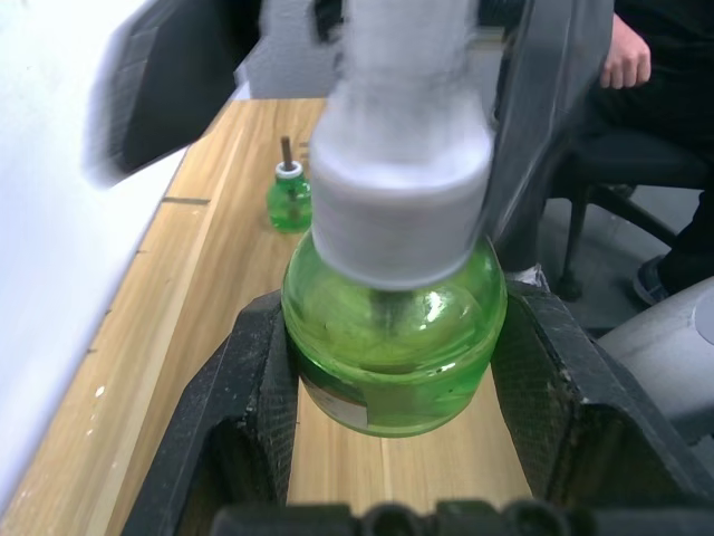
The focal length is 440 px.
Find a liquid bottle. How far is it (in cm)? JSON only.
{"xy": [395, 290], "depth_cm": 6.4}
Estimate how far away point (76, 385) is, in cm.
27.4
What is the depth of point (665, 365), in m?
0.324
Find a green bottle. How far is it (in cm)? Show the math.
Location: (395, 362)
Opposite edges: (289, 332), (494, 341)
Apparent size = sqrt((494 - 289)**2 + (341 - 332)**2) = 205 px
Physical size ~ 3.5 cm
Distance = focal length * physical size / apparent size = 440 * 3.5 / 205 = 7.5 cm
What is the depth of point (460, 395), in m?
0.078
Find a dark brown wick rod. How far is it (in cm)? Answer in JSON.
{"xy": [288, 166], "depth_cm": 35.5}
